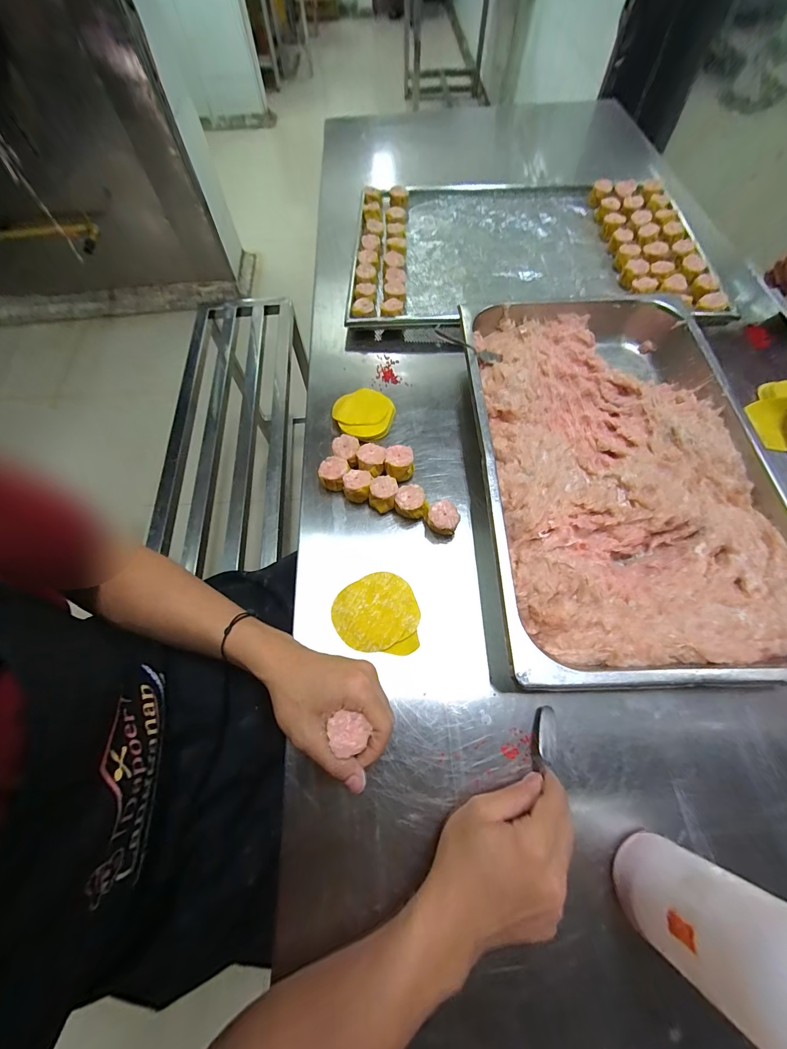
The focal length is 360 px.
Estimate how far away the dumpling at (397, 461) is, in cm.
47.5
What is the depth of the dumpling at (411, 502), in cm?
45.0
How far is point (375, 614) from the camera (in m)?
0.401
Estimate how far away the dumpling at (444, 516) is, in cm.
44.0
